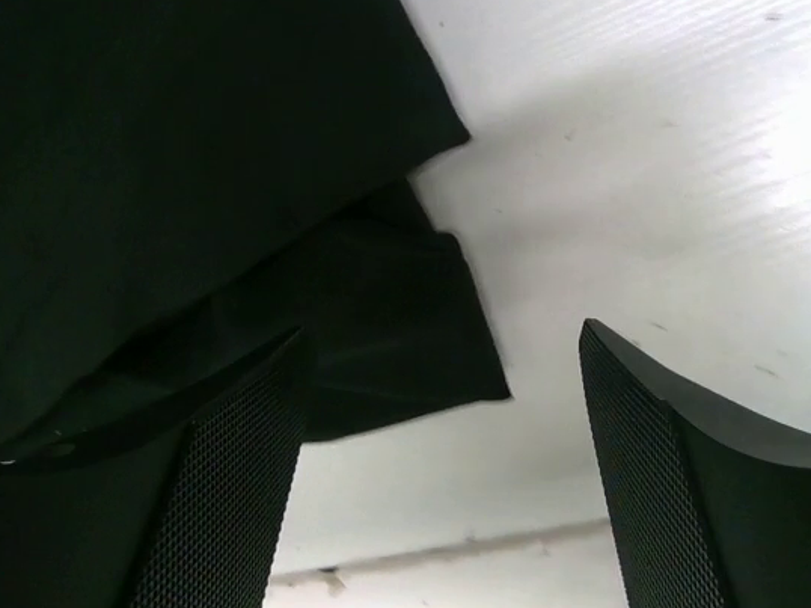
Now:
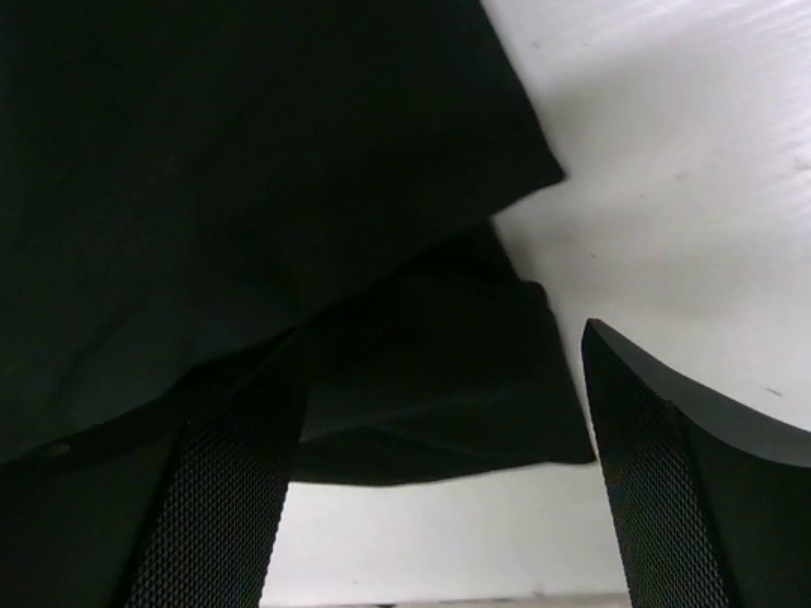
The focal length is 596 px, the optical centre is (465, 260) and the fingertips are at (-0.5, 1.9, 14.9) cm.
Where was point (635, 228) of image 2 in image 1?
[532, 182]
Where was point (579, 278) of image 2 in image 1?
[486, 228]
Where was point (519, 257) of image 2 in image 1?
[432, 209]
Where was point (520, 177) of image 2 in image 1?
[432, 138]
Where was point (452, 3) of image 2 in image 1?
out of view
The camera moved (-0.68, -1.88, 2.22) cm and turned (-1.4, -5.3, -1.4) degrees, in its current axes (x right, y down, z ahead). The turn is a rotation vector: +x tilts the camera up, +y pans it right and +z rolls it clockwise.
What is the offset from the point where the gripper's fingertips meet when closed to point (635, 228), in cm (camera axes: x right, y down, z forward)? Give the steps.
Same point in image 1: (532, 182)
Lens distortion: small
Without the rotation = (532, 182) rotated by (1.4, 5.3, 1.4) degrees = (591, 168)
Parallax in y = 168 - 228 = -60 px
Pixels from centre = 168 - 260 = -92 px
Depth = (focal length * move down - pixels from centre * move ahead) / parallax = (596 * (-1.88) - (-92) * 2.22) / (-60) = (-1120.48 - (-204.24)) / (-60) = -916.24 / (-60) = 15.3 cm
Right of the camera = (x - centre x) * depth / focal length = (635 - 465) * 15.3 / 596 = 4.4 cm
Down from the camera = (y - centre y) * depth / focal length = (228 - 260) * 15.3 / 596 = -0.8 cm
From the fingertips = (right, down, depth) - fingertips = (4.4, -0.8, 15.3) - (-0.5, 1.9, 14.9) = (4.9, -2.7, 0.4) cm
Between the fingers? no
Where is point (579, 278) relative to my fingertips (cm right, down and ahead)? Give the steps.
Same point in image 1: (486, 228)
Lens distortion: small
Without the rotation = (486, 228) rotated by (1.4, 5.3, 1.4) degrees = (543, 214)
Parallax in y = 214 - 278 = -64 px
Pixels from centre = 214 - 260 = -46 px
Depth = (focal length * move down - pixels from centre * move ahead) / parallax = (596 * (-1.88) - (-46) * 2.22) / (-64) = (-1120.48 - (-102.12)) / (-64) = -1018.36 / (-64) = 15.9 cm
Right of the camera = (x - centre x) * depth / focal length = (579 - 465) * 15.9 / 596 = 3.0 cm
Down from the camera = (y - centre y) * depth / focal length = (278 - 260) * 15.9 / 596 = 0.5 cm
From the fingertips = (right, down, depth) - fingertips = (3.0, 0.5, 15.9) - (-0.5, 1.9, 14.9) = (3.5, -1.4, 1.0) cm
Between the fingers? no
